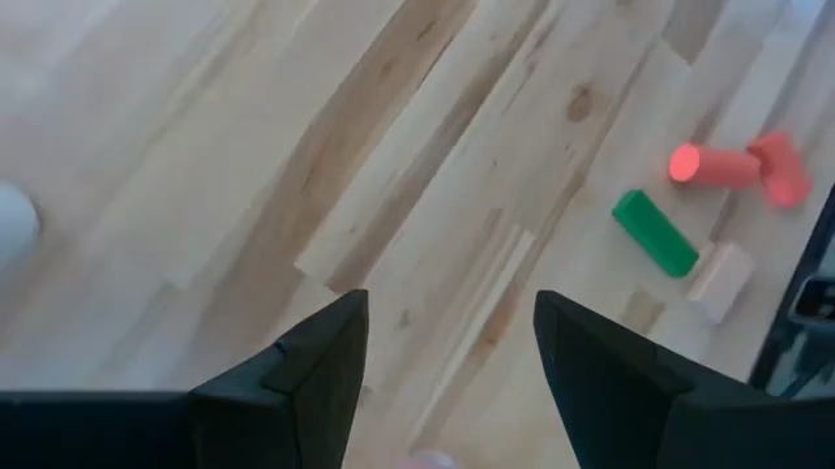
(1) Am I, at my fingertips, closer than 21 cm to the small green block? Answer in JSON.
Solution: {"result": false}
